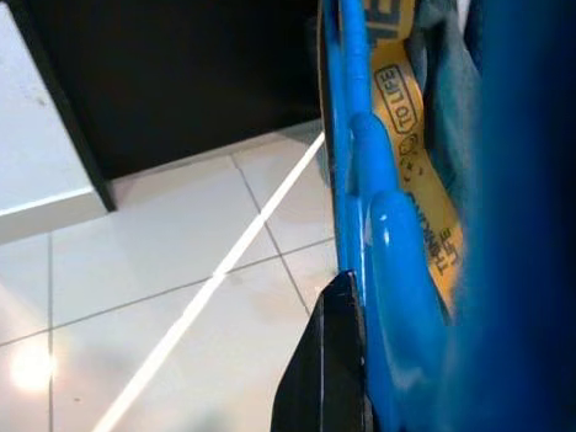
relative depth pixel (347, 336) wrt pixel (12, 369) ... -97.4 cm
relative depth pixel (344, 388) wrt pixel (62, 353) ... -100.1 cm
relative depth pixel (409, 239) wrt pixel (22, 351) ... -100.8 cm
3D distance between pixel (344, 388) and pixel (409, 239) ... 2.3 cm
